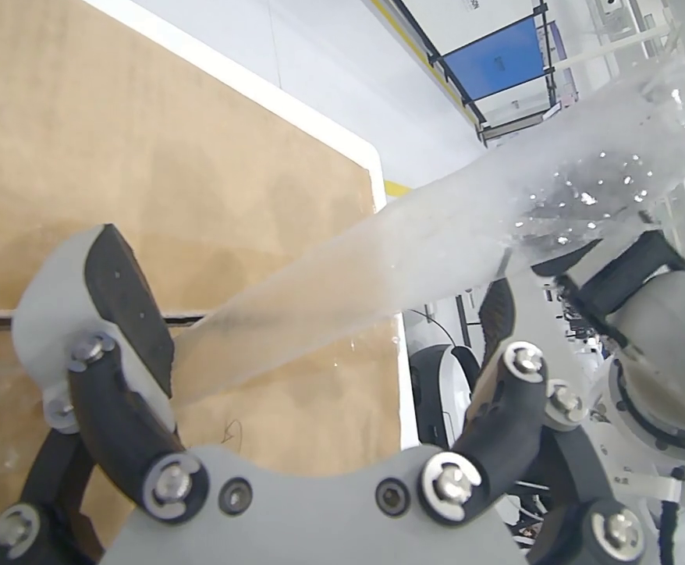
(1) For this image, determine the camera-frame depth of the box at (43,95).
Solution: 10.5 cm.
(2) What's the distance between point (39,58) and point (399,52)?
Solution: Roughly 344.8 cm in a straight line.
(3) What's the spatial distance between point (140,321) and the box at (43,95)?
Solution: 8.5 cm
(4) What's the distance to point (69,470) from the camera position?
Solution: Depth: 7.6 cm.
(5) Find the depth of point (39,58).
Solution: Roughly 10.4 cm from the viewpoint.
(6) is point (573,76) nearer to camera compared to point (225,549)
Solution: No
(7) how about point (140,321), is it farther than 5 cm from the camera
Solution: Yes
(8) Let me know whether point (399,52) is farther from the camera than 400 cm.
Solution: No
